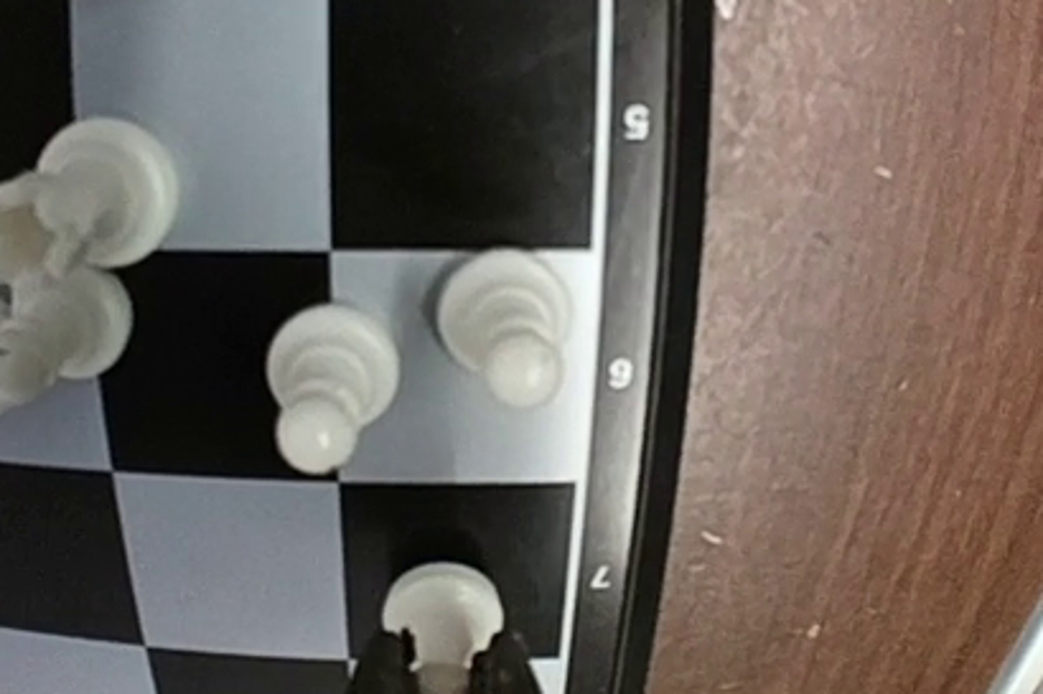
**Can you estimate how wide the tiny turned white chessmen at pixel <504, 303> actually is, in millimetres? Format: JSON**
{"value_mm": 15}

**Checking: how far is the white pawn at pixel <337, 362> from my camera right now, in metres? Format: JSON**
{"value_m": 0.096}

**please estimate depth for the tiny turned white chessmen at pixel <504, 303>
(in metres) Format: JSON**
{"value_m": 0.095}

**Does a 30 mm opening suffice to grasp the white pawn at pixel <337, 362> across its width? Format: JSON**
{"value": true}

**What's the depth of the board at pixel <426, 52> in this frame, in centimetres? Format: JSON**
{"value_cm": 9.7}

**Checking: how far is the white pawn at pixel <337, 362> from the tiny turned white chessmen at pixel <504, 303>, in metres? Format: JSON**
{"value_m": 0.020}

